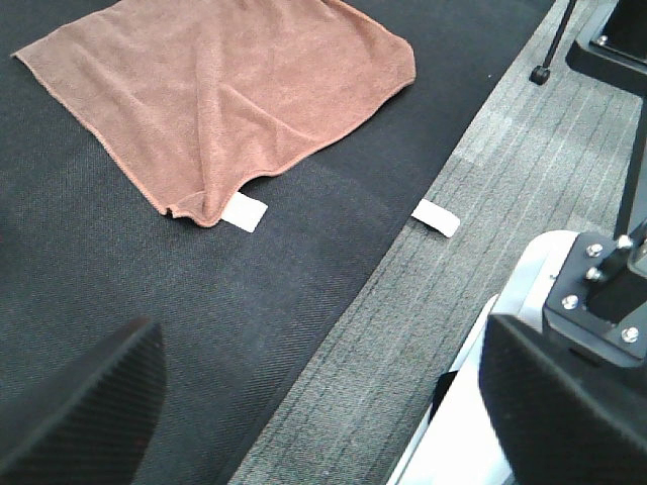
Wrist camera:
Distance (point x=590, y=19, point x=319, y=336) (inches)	16.9
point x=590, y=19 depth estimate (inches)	20.4
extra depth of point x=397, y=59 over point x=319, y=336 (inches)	5.9
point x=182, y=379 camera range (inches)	13.8
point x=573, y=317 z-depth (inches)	13.7
